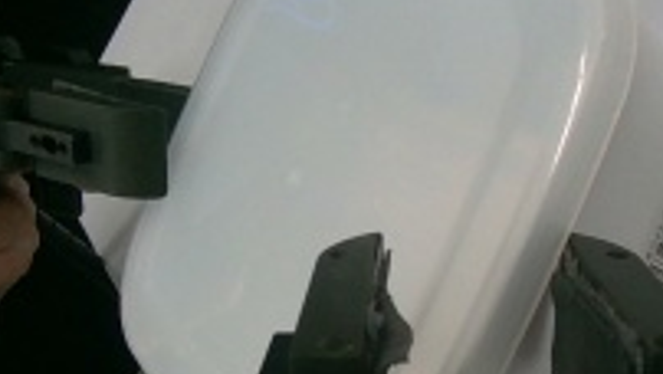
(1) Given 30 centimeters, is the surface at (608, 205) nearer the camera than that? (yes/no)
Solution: Yes
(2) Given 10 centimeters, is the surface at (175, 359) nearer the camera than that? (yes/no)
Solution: No
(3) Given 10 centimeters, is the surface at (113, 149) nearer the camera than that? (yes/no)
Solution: No
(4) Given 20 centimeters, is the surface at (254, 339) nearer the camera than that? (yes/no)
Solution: Yes
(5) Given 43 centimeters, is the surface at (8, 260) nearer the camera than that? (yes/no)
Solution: Yes
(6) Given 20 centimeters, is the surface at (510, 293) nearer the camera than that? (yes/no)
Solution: Yes
